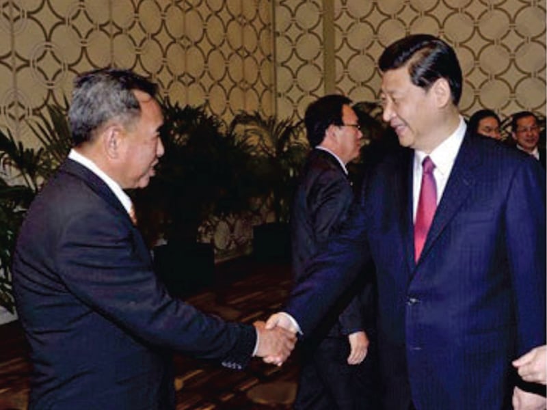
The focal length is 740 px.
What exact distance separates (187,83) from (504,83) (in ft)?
11.8

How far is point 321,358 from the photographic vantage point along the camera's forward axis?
10.4ft

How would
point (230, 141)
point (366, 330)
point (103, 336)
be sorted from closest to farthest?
1. point (103, 336)
2. point (366, 330)
3. point (230, 141)

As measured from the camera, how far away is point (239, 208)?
7.18 m

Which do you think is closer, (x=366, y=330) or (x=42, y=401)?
(x=42, y=401)

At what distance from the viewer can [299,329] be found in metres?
2.61

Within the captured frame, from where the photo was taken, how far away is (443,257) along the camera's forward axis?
205cm

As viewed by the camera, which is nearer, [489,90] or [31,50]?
[31,50]

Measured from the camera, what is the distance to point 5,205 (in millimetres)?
4488

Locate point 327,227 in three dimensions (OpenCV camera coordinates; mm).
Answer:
(222, 91, 3037)

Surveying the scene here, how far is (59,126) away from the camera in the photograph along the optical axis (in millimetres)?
5125

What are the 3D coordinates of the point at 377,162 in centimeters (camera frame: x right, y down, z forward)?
(33, -13, 239)

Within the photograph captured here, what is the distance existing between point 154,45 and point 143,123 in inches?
214

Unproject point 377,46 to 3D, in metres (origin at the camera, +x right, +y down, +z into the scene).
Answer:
(1.25, -1.90, 8.91)

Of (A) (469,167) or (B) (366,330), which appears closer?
(A) (469,167)

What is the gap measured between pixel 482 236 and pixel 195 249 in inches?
188

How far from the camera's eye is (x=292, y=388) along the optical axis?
13.7 ft

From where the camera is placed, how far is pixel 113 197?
1948mm

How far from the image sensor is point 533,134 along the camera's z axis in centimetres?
639

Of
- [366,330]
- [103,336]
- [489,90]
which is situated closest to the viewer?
[103,336]

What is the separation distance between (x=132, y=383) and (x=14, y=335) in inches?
147

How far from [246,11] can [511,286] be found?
7.26 m

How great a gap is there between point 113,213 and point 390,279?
833 mm
